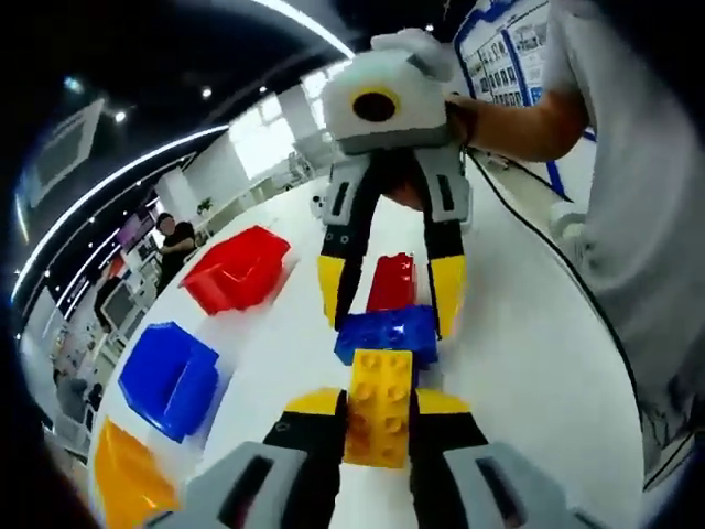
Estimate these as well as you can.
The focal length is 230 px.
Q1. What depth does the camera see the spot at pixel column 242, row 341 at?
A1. 251mm

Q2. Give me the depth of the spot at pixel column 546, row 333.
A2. 132mm

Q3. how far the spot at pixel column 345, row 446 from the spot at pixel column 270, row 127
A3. 5599mm

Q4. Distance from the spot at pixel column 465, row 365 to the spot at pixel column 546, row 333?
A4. 69mm

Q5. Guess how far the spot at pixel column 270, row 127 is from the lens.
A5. 3886mm

